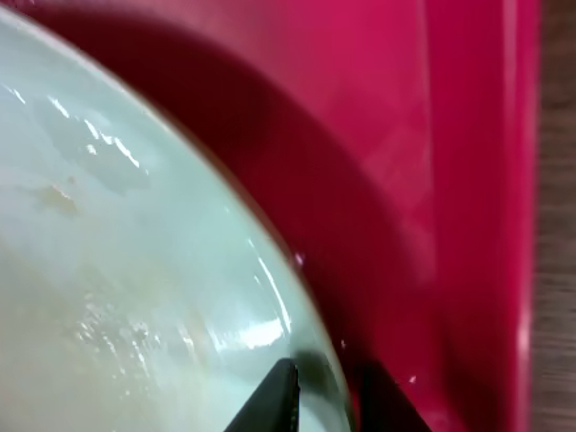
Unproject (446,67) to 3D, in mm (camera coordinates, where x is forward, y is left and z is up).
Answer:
(70, -27, 25)

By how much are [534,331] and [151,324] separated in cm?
8.7

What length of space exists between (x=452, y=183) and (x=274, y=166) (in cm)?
3.4

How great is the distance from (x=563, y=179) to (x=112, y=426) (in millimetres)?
127

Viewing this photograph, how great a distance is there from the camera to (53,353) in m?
0.119

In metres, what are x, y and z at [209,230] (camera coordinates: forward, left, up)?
(0.092, 0.016, -0.003)

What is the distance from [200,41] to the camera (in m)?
0.082

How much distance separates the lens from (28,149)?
9.9 cm

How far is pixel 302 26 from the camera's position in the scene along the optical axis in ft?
0.247

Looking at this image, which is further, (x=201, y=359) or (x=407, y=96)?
(x=201, y=359)

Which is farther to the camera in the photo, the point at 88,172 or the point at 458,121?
the point at 88,172

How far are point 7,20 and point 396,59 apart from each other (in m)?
0.077

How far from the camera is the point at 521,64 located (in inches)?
2.64

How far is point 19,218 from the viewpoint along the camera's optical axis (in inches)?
4.20

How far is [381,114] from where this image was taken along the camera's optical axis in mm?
76

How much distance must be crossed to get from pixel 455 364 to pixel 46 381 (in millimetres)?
109

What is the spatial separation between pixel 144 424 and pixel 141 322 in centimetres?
3.2

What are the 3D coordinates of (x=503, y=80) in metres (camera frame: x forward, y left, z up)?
(0.068, -0.036, 0.022)

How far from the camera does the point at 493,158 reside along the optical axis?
0.235ft

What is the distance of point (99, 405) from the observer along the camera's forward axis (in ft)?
0.393

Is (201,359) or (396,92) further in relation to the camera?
(201,359)
